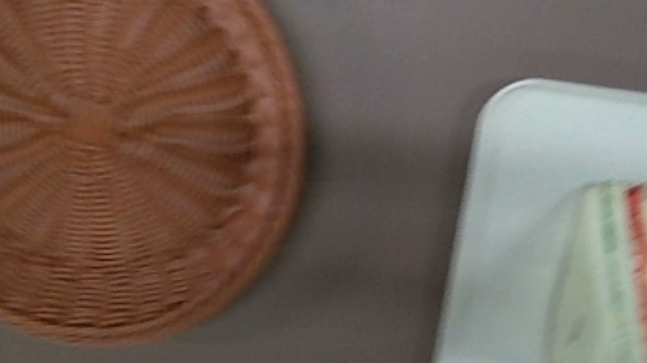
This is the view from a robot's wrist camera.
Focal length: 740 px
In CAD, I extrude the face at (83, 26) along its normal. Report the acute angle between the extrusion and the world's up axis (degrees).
2°

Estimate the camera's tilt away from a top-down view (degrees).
13°

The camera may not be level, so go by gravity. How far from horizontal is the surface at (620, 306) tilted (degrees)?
52°

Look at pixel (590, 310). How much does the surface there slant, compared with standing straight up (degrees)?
4°

